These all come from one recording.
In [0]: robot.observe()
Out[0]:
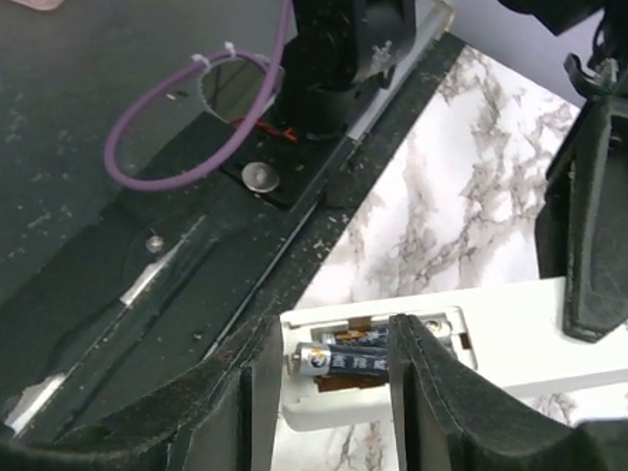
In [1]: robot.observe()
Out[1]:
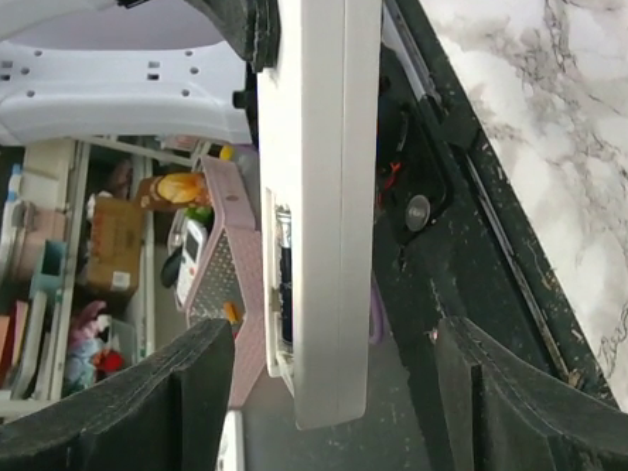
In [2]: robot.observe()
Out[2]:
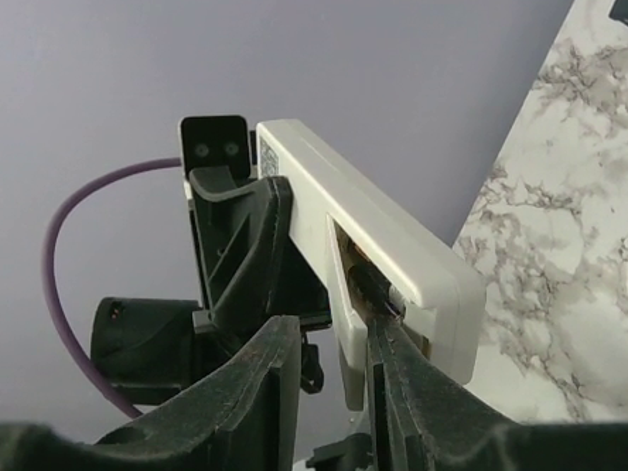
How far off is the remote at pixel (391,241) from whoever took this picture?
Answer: Its depth is about 6 inches.
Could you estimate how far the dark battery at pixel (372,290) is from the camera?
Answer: The depth is 6 inches.
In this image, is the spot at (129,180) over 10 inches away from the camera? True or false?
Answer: true
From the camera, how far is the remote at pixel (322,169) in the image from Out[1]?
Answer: The camera is 5 inches from the remote at pixel (322,169) in the image from Out[1].
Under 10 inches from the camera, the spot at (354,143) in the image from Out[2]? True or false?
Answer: false
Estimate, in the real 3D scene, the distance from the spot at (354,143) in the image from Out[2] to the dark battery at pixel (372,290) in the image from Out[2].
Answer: ~21 inches
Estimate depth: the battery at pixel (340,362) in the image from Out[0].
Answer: That's 7 inches.
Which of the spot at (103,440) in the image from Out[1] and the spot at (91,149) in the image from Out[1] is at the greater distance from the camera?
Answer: Looks like the spot at (91,149) in the image from Out[1].
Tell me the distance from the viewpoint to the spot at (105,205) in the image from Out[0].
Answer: Estimated at 16 inches.
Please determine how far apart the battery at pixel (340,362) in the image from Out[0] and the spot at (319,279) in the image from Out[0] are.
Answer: It's about 10 inches.
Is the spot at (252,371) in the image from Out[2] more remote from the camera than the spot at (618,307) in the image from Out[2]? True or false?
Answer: false
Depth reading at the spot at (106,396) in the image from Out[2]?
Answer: I'd say 13 inches.
